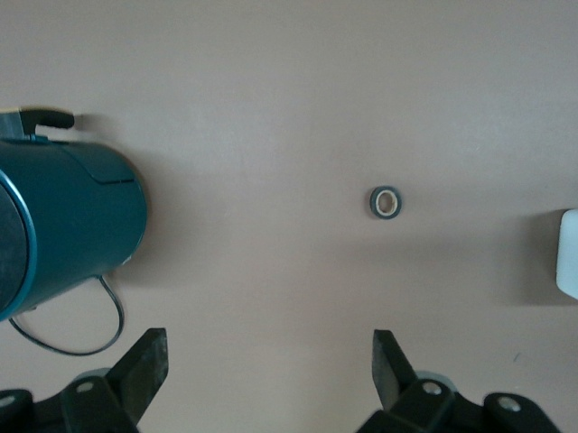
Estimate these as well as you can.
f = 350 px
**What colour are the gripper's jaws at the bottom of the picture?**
Black

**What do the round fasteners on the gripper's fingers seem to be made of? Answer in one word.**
Metal

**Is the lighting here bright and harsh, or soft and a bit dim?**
Soft and a bit dim

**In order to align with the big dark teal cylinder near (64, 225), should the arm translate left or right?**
Left.

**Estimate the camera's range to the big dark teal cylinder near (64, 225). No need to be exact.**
419 mm.

